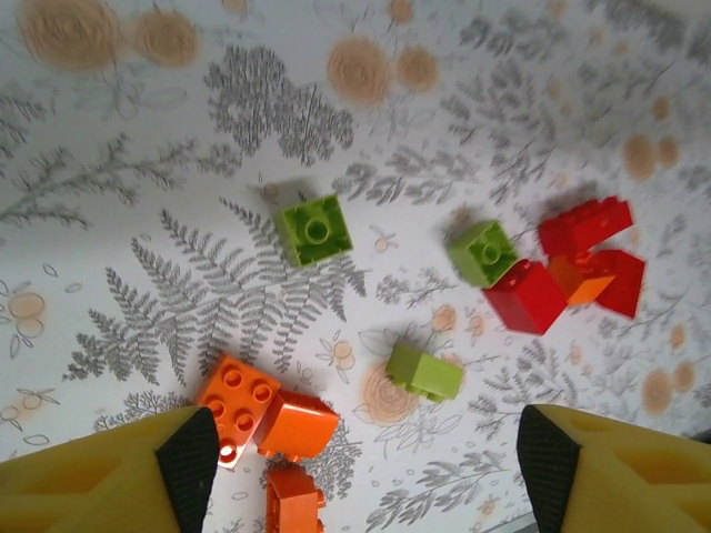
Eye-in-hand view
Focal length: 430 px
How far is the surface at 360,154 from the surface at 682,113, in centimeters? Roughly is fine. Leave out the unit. 33
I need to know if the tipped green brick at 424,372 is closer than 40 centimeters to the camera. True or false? true
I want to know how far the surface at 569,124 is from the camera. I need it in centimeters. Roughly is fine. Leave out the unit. 33
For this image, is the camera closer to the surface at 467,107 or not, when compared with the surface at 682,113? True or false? true
